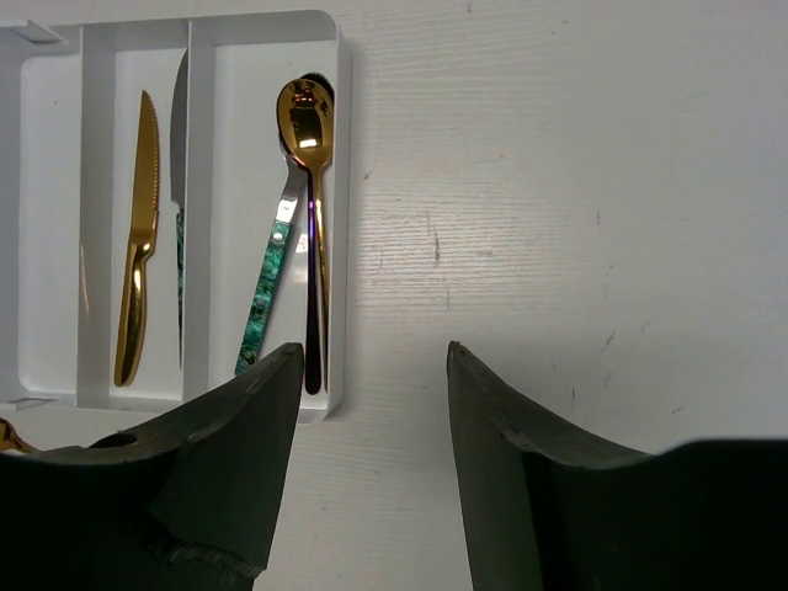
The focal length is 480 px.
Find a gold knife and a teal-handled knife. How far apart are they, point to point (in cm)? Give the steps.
Gold knife: at (138, 246), depth ≈ 35.0 cm
Teal-handled knife: at (179, 222), depth ≈ 34.3 cm
Offset in the image plane ≈ 3.7 cm
Depth offset = 35.0 − 34.3 = 0.7 cm
Total distance = √(offset in the image plane² + depth offset²) = √(3.7² + 0.7²) = 3.8 cm
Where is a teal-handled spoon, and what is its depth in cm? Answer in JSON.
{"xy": [269, 289], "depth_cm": 33.0}
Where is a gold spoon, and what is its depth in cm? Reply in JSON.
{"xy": [309, 149], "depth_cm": 31.7}
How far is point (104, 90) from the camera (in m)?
0.346
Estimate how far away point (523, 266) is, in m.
0.317
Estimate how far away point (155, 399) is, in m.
0.354
